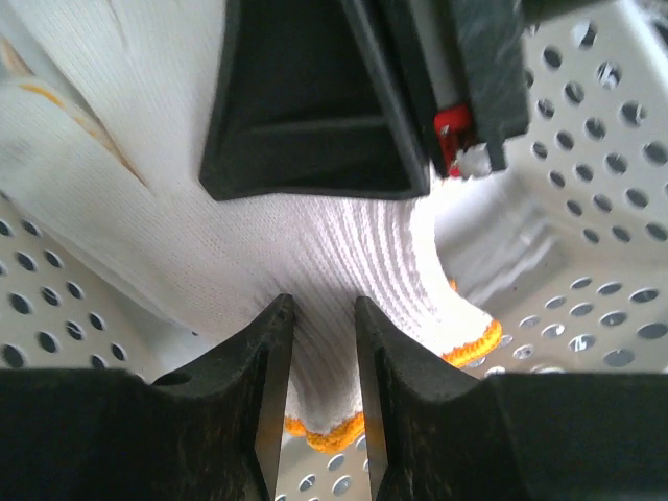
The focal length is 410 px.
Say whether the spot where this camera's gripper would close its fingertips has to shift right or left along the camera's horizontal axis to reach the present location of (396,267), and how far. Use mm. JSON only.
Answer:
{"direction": "right", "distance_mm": 24}

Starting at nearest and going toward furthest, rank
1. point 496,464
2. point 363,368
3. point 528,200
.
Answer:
point 496,464
point 363,368
point 528,200

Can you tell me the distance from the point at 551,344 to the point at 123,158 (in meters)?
0.173

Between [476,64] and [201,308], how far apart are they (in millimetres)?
117

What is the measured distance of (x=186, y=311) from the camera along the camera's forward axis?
148 millimetres

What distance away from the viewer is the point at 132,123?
0.459 ft

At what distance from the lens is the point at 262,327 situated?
11.0 centimetres

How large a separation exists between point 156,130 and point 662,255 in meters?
0.189

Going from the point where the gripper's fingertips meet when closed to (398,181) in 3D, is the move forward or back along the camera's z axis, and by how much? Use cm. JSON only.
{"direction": "back", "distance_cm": 4.4}

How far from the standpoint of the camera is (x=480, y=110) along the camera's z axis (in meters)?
0.081

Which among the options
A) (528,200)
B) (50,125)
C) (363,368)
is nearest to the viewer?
(363,368)

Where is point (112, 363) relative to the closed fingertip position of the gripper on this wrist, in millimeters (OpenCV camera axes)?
(-80, 23, 4)

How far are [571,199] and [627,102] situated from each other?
0.054m

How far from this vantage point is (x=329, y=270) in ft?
0.460

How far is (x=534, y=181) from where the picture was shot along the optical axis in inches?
7.48

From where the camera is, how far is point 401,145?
97 mm

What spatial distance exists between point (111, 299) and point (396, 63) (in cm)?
15.0

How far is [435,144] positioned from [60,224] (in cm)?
12.3

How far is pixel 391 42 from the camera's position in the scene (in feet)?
0.267

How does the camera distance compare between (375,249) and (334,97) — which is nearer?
(334,97)

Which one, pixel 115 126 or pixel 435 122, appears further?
pixel 115 126

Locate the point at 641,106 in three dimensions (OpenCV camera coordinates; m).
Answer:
(0.100, -0.047, 0.128)

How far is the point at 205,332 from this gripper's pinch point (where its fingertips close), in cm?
4.5

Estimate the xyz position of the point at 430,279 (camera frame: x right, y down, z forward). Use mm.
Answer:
(36, 8, 139)

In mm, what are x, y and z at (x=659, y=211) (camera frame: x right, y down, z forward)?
(119, -15, 144)

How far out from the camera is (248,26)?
3.75 inches
